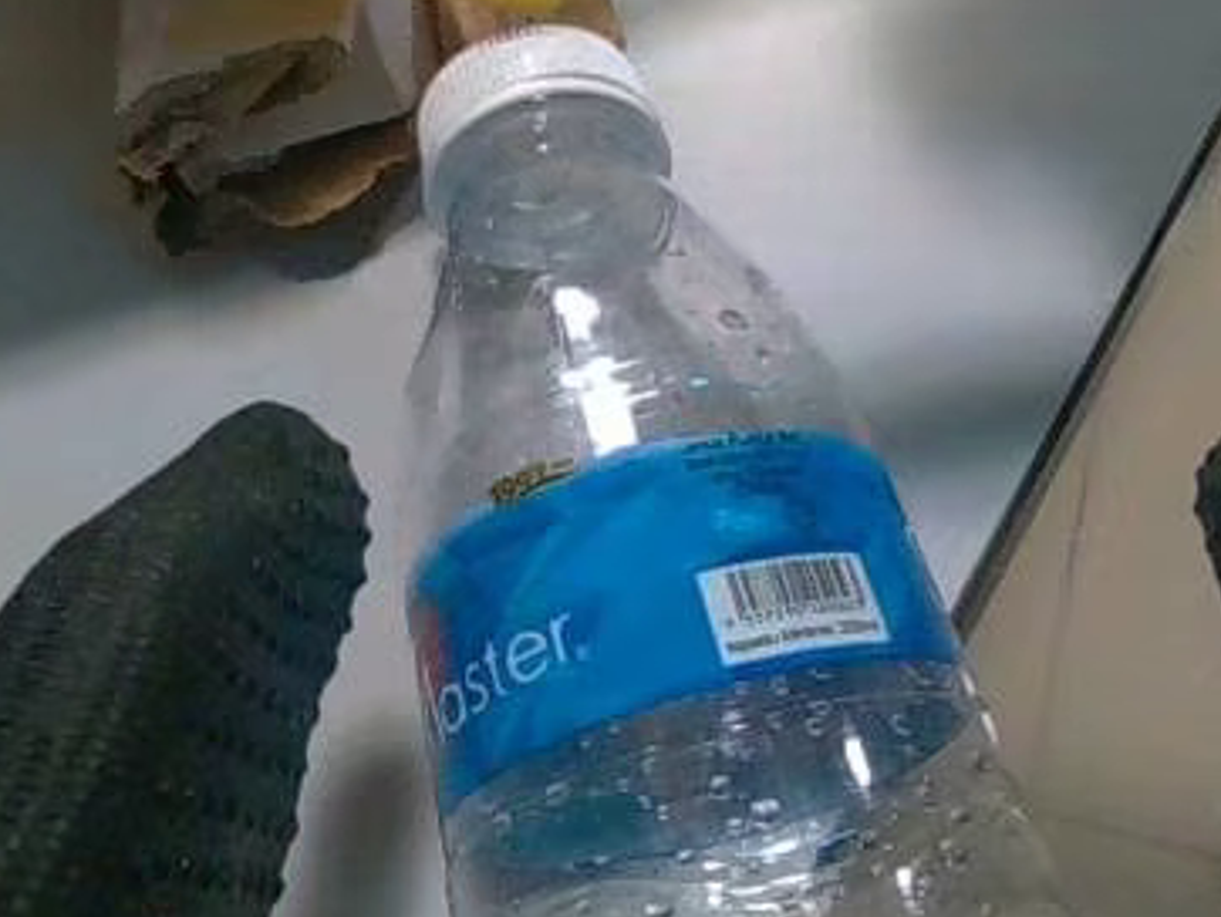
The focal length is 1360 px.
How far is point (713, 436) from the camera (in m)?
0.115
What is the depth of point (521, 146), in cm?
14.0
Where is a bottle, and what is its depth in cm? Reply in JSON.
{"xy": [689, 702], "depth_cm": 10.1}
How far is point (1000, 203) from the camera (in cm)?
16.6
